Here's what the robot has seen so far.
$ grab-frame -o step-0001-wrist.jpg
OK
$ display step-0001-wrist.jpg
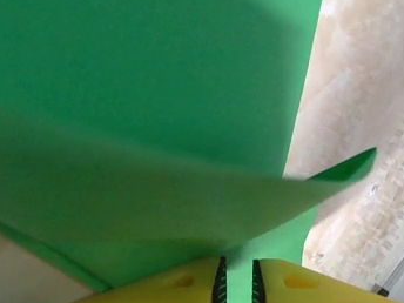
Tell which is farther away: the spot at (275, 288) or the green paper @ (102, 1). spot at (275, 288)
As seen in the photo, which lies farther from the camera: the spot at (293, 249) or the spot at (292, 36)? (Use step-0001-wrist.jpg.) spot at (293, 249)
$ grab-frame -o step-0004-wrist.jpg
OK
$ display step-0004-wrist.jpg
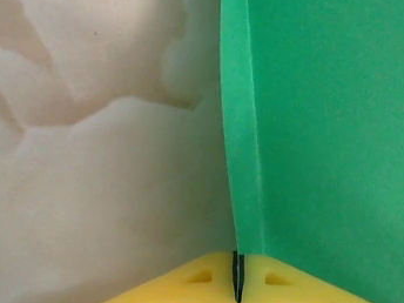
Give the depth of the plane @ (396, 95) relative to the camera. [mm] 88
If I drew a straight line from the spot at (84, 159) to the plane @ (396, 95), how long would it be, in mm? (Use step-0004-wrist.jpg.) 60
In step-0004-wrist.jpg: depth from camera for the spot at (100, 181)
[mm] 85
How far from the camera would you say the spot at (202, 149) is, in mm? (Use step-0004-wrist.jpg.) 100
